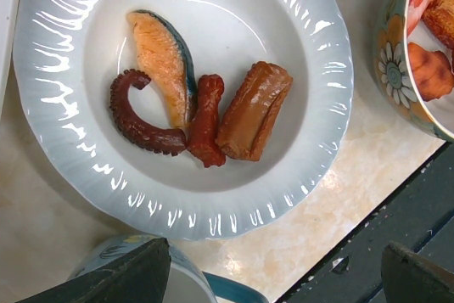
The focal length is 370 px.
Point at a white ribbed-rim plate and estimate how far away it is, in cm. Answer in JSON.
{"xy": [179, 199], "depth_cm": 24.3}
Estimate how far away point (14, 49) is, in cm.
19.1
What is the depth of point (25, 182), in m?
0.239
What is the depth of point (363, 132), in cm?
32.2
